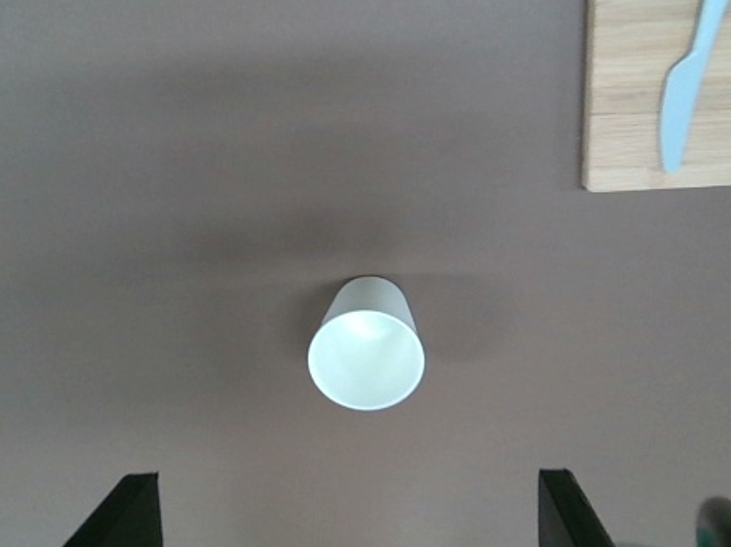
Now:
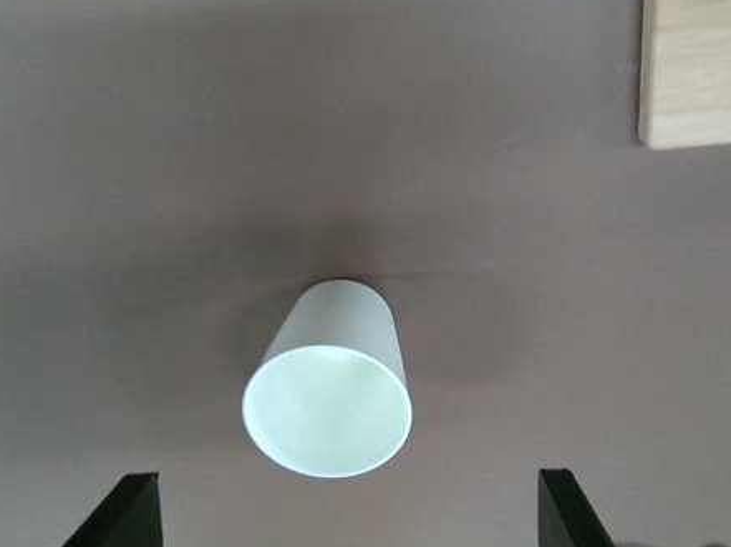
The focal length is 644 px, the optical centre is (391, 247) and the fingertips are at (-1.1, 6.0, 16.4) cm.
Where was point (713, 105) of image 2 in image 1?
[630, 164]
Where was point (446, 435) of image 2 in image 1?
[445, 403]
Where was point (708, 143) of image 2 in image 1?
[627, 189]
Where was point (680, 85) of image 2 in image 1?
[608, 150]
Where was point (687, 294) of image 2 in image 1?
[622, 297]
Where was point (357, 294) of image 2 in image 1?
[384, 285]
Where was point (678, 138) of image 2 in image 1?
[607, 185]
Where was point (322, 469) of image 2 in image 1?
[362, 404]
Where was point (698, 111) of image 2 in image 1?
[620, 168]
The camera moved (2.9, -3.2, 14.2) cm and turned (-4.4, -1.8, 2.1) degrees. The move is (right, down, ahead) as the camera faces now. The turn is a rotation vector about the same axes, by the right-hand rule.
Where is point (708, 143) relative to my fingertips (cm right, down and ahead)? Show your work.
Match in image 1: (627, 189)
Lens distortion: small
Corrected for the turn = (627, 189) rotated by (4.4, 1.8, -2.1) degrees = (650, 128)
Disparity in x = 650 - 708 = -58 px
Pixels from centre = 650 - 391 = 259 px
Depth = (focal length * move right - pixels from centre * move ahead) / disparity = (644 * 2.9 - 259 * 14.2) / (-58) = (1867.6 - 3677.8) / (-58) = -1810.2 / (-58) = 31.2 cm
Right of the camera: about 15.5 cm
Down from the camera: about -5.1 cm
Offset = (right, down, depth) - fingertips = (15.5, -5.1, 31.2) - (-1.1, 6.0, 16.4) = (16.6, -11.1, 14.8) cm
Would the fingertips close on that exact spot? no
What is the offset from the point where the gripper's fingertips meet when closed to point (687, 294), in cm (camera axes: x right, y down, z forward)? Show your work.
Match in image 1: (622, 297)
Lens distortion: small
Corrected for the turn = (622, 297) rotated by (4.4, 1.8, -2.1) degrees = (645, 239)
Disparity in y = 239 - 294 = -55 px
Pixels from centre = 239 - 247 = -8 px
Depth = (focal length * move down - pixels from centre * move ahead) / disparity = (644 * (-3.2) - (-8) * 14.2) / (-55) = (-2060.8 - (-113.6)) / (-55) = -1947.2 / (-55) = 35.4 cm
Right of the camera = (x - centre x) * depth / focal length = (687 - 391) * 35.4 / 644 = 16.3 cm
Down from the camera = (y - centre y) * depth / focal length = (294 - 247) * 35.4 / 644 = 2.6 cm
Offset = (right, down, depth) - fingertips = (16.3, 2.6, 35.4) - (-1.1, 6.0, 16.4) = (17.4, -3.4, 19.0) cm
Would the fingertips close on that exact spot? no
